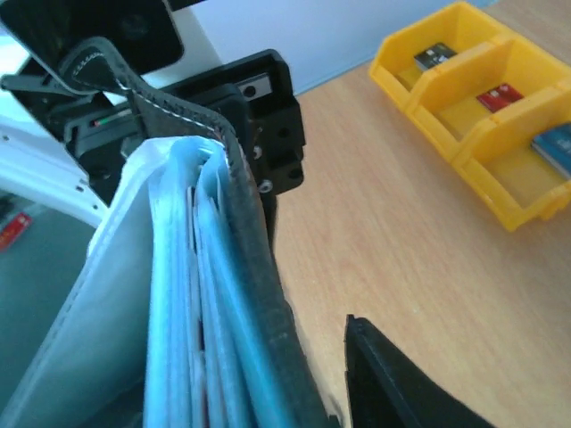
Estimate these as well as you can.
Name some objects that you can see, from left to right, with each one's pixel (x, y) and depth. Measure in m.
black card: [437, 53]; 0.597 m
yellow plastic bin: [445, 107]; 0.560 m
yellow plastic bin: [460, 26]; 0.582 m
yellow plastic bin: [498, 160]; 0.491 m
red object: [502, 95]; 0.542 m
blue card: [554, 144]; 0.465 m

